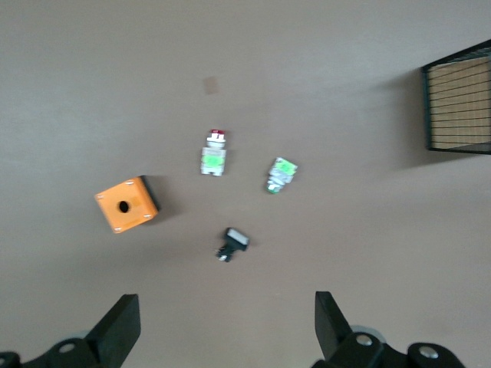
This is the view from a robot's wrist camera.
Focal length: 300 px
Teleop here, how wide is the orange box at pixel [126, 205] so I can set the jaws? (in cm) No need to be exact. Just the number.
8
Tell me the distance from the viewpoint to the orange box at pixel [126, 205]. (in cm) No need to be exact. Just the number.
52
